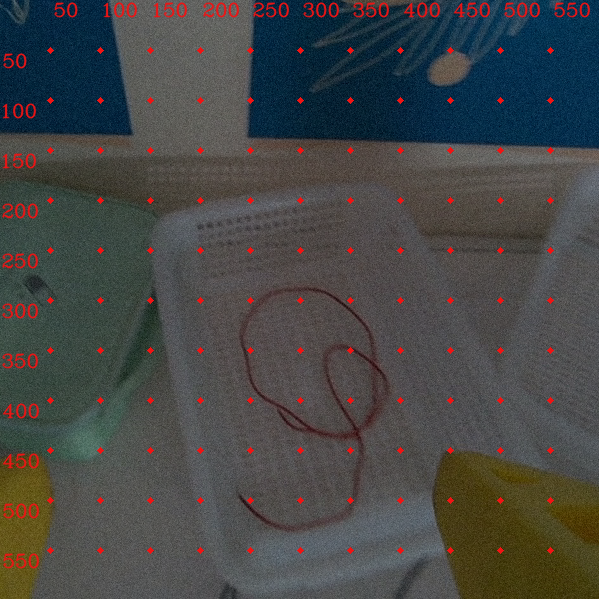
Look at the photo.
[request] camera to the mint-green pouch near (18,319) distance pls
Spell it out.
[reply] Forty-six centimetres.
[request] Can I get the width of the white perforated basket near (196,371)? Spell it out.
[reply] Twenty-six centimetres.
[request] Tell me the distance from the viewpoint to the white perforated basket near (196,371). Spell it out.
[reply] Forty-five centimetres.
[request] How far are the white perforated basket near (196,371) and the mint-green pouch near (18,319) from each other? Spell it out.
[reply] Seventeen centimetres.
